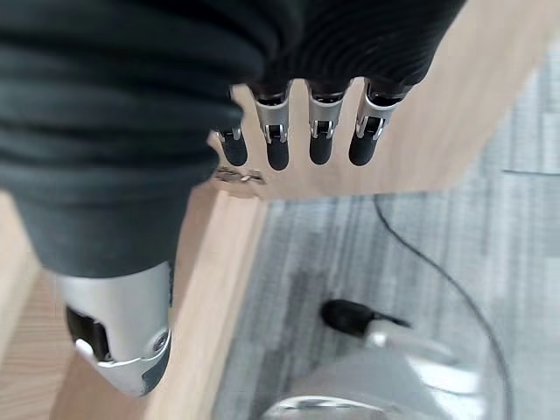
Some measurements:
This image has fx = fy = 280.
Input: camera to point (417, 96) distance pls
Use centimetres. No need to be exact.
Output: 31 cm
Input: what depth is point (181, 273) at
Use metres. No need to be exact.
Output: 0.59 m
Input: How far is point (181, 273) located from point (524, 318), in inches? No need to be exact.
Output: 26 in
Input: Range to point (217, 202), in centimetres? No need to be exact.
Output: 62 cm
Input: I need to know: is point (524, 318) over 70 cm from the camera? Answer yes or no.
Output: no
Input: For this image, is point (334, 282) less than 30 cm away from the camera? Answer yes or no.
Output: no
